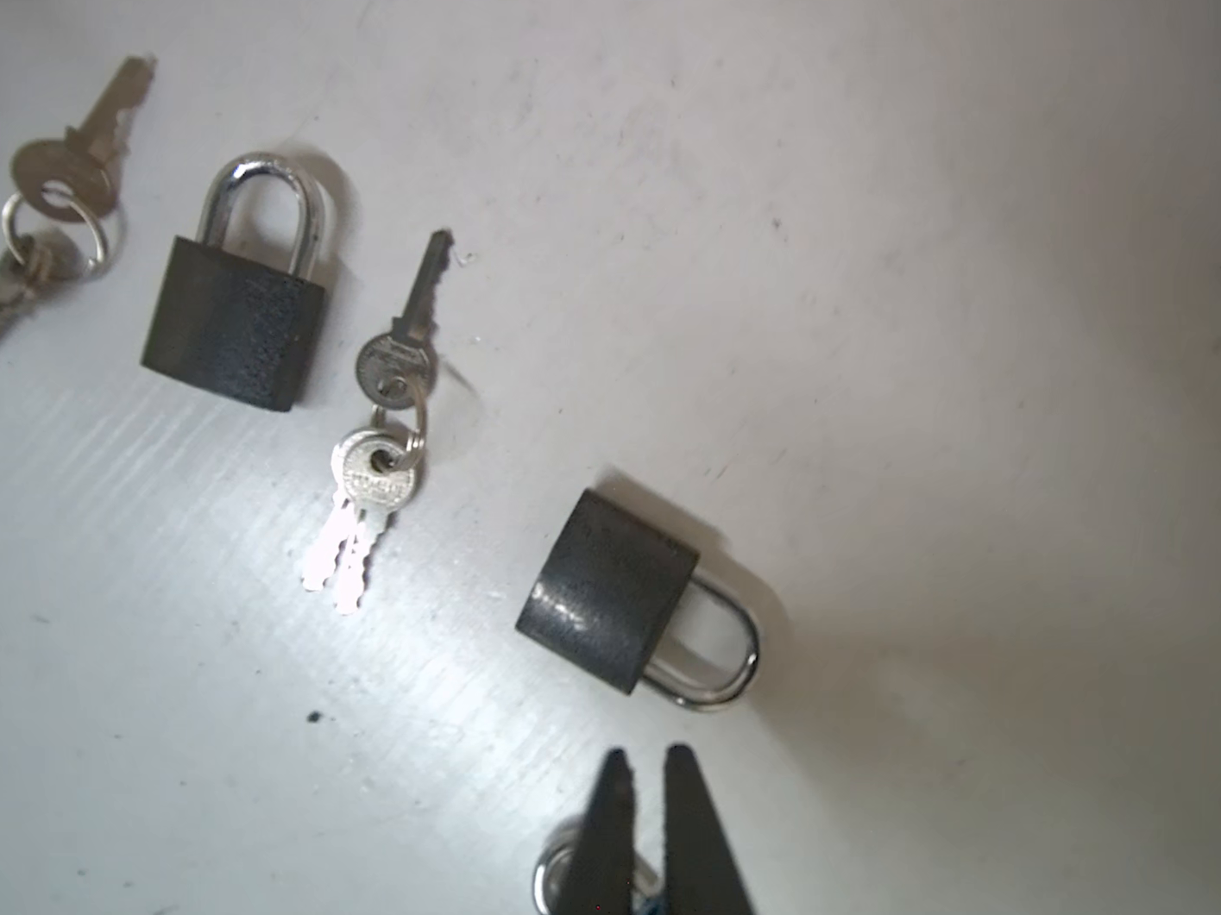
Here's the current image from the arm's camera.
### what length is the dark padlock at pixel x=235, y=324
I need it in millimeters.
Roughly 50 mm.

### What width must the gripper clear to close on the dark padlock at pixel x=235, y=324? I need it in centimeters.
Roughly 3.3 cm.

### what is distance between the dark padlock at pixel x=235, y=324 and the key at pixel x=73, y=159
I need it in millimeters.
Roughly 56 mm.

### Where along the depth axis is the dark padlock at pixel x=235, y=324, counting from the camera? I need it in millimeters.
Roughly 124 mm.

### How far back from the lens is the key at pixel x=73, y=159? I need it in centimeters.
Roughly 13.2 cm.

